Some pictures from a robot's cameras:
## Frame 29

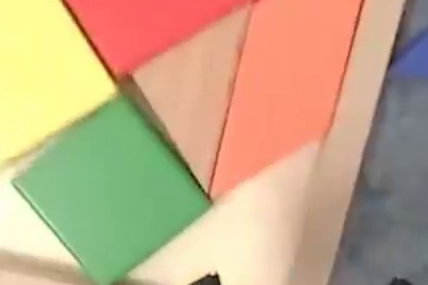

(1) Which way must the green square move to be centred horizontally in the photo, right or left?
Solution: right
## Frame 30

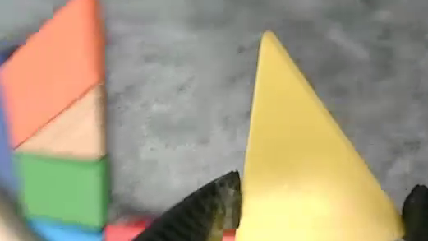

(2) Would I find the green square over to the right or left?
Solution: left
